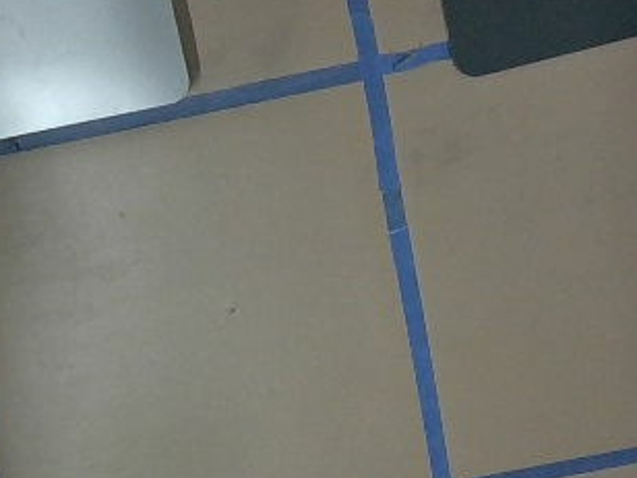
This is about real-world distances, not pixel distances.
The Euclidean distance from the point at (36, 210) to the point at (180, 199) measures 7 centimetres.
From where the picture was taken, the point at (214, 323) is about 50 centimetres away.
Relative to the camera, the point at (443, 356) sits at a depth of 51 centimetres.
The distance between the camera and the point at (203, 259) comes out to 49 centimetres.
